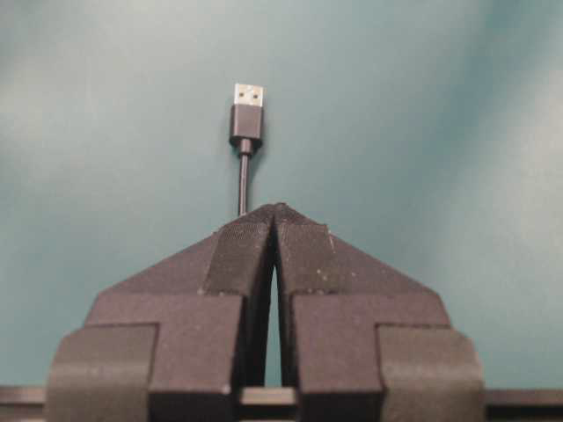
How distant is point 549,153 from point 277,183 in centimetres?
11.8

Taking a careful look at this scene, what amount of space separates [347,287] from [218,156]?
0.14 m

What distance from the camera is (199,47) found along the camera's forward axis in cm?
25.4

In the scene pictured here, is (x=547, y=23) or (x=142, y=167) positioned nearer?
(x=142, y=167)

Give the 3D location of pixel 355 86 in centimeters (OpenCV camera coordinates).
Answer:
(3.5, -5.8, 25.3)

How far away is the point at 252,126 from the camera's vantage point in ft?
0.73

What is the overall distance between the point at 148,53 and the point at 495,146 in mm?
155

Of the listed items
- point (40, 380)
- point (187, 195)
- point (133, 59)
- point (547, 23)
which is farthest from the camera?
point (547, 23)

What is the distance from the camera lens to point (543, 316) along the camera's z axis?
20.2 centimetres

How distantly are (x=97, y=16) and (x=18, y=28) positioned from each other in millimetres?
34

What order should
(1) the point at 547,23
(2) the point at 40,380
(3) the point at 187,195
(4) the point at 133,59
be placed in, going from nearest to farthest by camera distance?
(2) the point at 40,380
(3) the point at 187,195
(4) the point at 133,59
(1) the point at 547,23

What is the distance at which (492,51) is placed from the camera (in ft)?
0.90

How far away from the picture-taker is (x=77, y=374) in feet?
0.23

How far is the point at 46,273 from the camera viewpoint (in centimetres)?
19.8

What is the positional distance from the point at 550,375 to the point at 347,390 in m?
0.15

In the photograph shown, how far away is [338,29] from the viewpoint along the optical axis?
26.9 cm

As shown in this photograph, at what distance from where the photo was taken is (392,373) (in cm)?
7.2

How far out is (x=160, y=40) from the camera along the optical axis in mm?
254

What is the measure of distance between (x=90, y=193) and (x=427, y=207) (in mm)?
130

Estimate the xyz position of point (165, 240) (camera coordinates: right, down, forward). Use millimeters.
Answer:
(-41, 8, 208)

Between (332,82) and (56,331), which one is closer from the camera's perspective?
(56,331)

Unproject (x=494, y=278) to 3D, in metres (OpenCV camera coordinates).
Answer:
(0.080, 0.022, 0.209)
